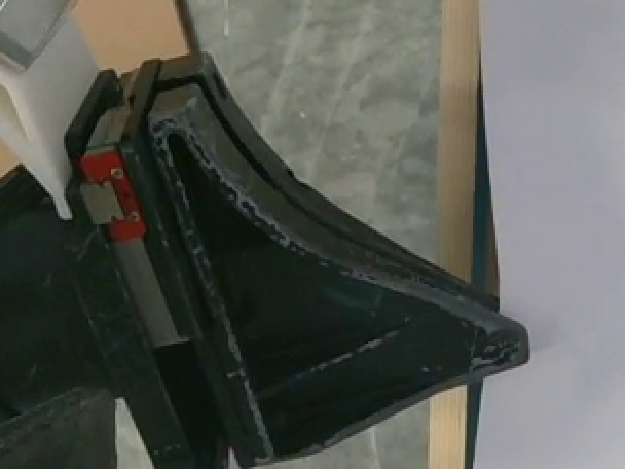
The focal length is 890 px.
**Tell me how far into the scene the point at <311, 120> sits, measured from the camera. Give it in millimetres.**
362 millimetres

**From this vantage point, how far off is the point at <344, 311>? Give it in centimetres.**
23.4 centimetres

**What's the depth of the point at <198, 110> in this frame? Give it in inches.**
8.1 inches

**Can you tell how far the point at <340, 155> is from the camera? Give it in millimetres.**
355 millimetres

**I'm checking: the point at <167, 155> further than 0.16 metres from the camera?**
yep

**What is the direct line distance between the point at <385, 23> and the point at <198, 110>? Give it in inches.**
5.8 inches

